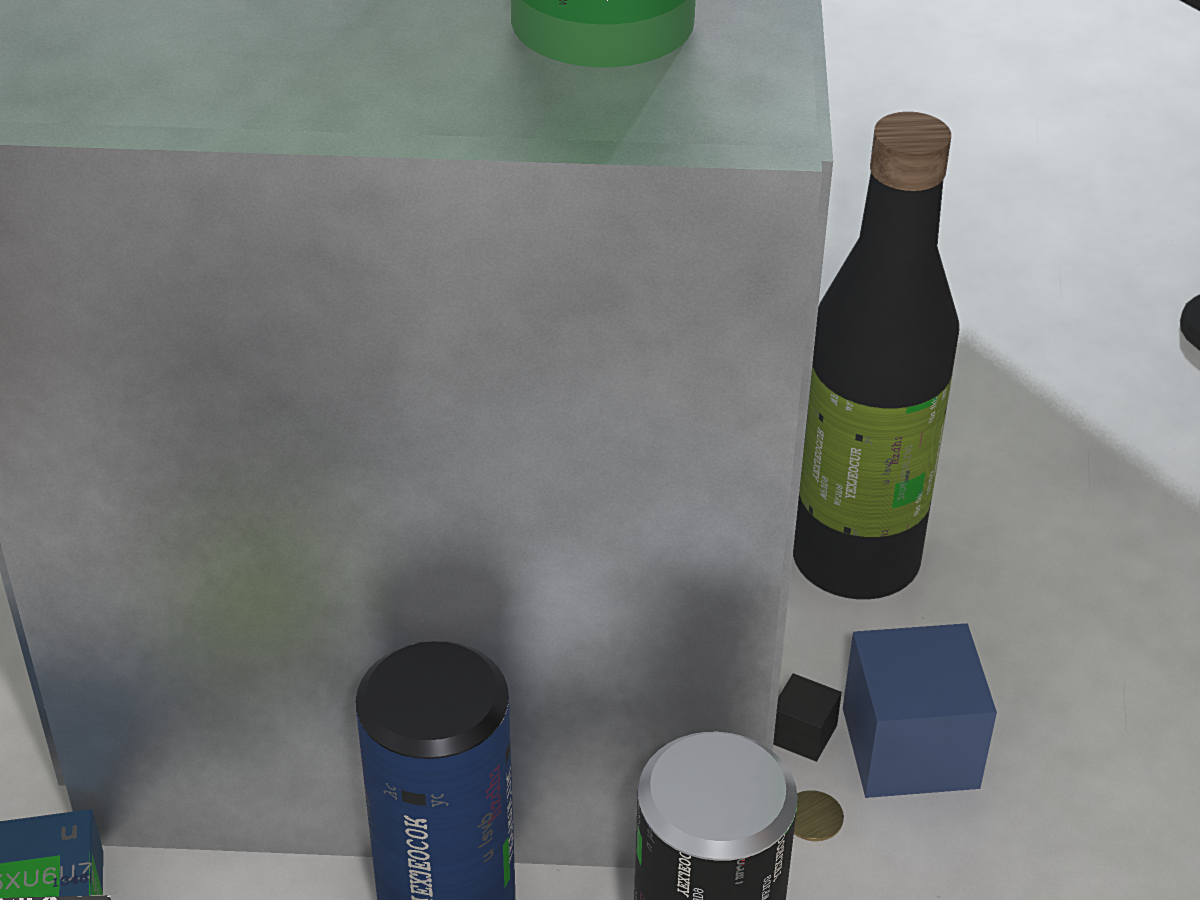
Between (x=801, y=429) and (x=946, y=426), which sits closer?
(x=801, y=429)

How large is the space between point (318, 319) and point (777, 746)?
1.067ft

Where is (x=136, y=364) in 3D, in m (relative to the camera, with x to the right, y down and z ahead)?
(-0.147, -0.027, 0.635)

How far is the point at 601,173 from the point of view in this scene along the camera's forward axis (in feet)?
1.898

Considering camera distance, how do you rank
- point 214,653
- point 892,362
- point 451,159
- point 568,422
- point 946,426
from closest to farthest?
point 451,159, point 568,422, point 214,653, point 892,362, point 946,426

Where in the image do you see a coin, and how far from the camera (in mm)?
[817,816], 818 mm

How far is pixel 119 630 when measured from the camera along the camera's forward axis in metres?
0.719

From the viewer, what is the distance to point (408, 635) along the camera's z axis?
2.344ft

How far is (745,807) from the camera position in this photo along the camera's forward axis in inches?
25.83

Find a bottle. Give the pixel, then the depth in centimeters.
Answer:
[880, 377], 82.4 centimeters

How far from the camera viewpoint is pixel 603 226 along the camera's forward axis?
59.1cm

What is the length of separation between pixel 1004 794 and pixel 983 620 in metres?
0.098

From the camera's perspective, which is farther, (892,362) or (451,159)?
(892,362)

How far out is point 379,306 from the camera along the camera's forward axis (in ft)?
2.017

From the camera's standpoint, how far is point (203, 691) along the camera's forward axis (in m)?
0.740

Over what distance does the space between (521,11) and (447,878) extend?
0.309 m

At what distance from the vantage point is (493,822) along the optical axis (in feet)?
2.347

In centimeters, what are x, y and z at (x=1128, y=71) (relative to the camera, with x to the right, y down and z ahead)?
(33.0, -23.6, 125.1)

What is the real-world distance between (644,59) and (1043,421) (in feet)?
1.481
